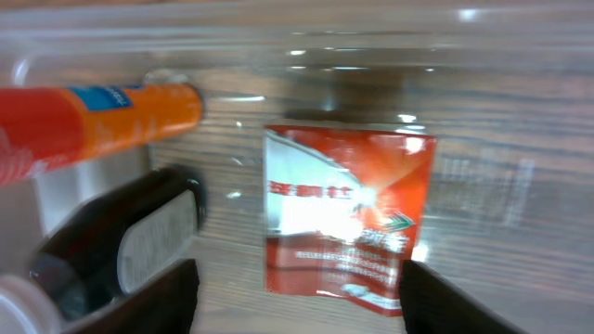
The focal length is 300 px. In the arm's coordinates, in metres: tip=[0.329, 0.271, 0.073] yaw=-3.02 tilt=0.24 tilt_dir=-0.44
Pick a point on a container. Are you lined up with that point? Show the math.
Container: at (469, 69)
Going straight down, the gripper lands at: (312, 218)
Offset right in the picture ≈ 0.065 m
Offset up in the picture ≈ 0.064 m
Picture right, in the arm's axes = (cos(yaw), sin(yaw)) = (cos(-3.02), sin(-3.02)) = (-0.993, -0.121)
Picture up, in the arm's axes = (-sin(yaw), cos(yaw)) = (0.121, -0.993)
Move = offset right * picture right + offset up * picture up = 0.065 * (-0.993, -0.121) + 0.064 * (0.121, -0.993) = (-0.057, -0.071) m
New position = tip + move = (0.329, 0.271) + (-0.057, -0.071) = (0.272, 0.200) m
Distance to move = sqrt((-0.057)^2 + (-0.071)^2) = 0.091 m
Lined up (within 0.02 m)? 0.091 >= 0.02, so no
